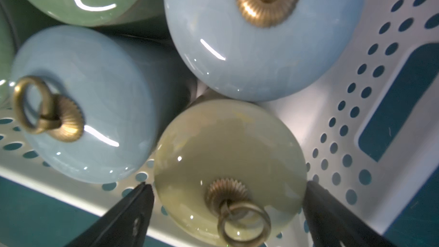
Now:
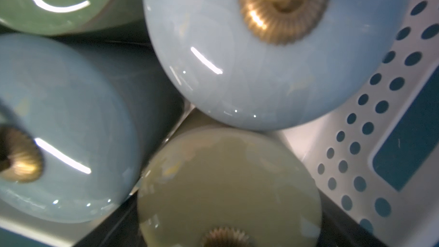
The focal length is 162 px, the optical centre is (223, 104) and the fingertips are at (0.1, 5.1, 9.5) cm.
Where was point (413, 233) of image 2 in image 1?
[388, 195]
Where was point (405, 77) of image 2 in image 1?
[385, 64]
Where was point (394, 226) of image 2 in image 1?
[373, 191]
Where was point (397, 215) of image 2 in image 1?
[375, 181]
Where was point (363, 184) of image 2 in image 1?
[349, 160]
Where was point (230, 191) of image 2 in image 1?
[231, 150]
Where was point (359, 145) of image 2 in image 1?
[347, 128]
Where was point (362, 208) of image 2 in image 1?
[348, 181]
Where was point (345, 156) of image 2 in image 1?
[335, 139]
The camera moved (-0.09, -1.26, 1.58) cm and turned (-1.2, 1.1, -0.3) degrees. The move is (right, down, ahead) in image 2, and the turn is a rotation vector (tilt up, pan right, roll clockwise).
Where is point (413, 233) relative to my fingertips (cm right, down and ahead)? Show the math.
Match in image 1: (388, 195)
Lens distortion: small
Without the rotation = (388, 195) rotated by (1.2, -1.1, 0.3) degrees = (380, 190)
Disparity in y = 190 − 233 = -43 px
Pixels from centre = 190 − 104 = 86 px
Depth = (focal length × move down − pixels from centre × move ahead) / disparity = (162 × (-1.26) − 86 × 1.58) / (-43) = (-204.12 − 135.88) / (-43) = -340 / (-43) = 7.9 cm
Right of the camera ≈ 9.3 cm
Down from the camera ≈ 5.9 cm
Offset = (right, down, depth) − fingertips = (9.3, 5.9, 7.9) − (0.1, 5.1, 9.5) = (9.2, 0.8, -1.6) cm
Between the fingers? no
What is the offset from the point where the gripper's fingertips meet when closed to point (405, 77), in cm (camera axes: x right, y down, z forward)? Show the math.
Match in image 1: (385, 64)
Lens distortion: small
Without the rotation = (385, 64) rotated by (1.2, -1.1, 0.3) degrees = (380, 62)
Disparity in x = 380 − 405 = -25 px
Pixels from centre = 380 − 223 = 157 px
Depth = (focal length × move right − pixels from centre × move ahead) / disparity = (162 × (-0.09) − 157 × 1.58) / (-25) = (-14.58 − 248.06) / (-25) = -262.64 / (-25) = 10.5 cm
Right of the camera = (x − centre x) × depth / focal length = (405 − 223) × 10.5 / 162 = 11.8 cm
Down from the camera = (y − centre y) × depth / focal length = (77 − 104) × 10.5 / 162 = -1.8 cm
Offset = (right, down, depth) − fingertips = (11.8, -1.8, 10.5) − (0.1, 5.1, 9.5) = (11.7, -6.9, 1.0) cm
Between the fingers? no
